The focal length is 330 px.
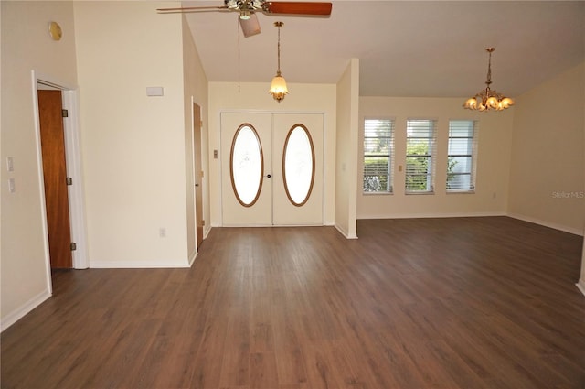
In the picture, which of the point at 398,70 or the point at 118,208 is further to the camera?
the point at 398,70

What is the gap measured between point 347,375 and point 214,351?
0.92 m

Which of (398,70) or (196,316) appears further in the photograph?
(398,70)

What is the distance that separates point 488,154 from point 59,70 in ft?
26.0

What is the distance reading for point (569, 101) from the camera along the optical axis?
5.96 m

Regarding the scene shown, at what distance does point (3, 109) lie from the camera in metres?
2.64

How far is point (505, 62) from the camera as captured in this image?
5613 millimetres

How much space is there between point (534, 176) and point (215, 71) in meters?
6.66

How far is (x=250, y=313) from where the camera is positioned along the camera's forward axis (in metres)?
2.86

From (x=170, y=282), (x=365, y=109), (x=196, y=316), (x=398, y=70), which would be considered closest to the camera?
(x=196, y=316)

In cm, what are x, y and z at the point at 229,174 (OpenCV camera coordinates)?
(-122, -39, 642)

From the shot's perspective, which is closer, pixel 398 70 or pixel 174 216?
pixel 174 216

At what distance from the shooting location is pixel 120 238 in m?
4.02

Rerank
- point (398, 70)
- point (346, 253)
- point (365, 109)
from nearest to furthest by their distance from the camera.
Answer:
point (346, 253) < point (398, 70) < point (365, 109)

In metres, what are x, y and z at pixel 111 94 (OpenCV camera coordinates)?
(-2.12, -1.17, 3.85)

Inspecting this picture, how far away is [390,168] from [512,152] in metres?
2.81

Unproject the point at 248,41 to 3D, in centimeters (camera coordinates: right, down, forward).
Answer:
(-64, -222, 477)

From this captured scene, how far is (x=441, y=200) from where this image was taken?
745 cm

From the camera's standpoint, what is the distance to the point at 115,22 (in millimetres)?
3785

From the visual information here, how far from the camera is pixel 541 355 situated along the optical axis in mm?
2244

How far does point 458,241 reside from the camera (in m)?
5.37

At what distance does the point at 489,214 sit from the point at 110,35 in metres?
8.02

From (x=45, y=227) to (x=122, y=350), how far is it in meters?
1.62
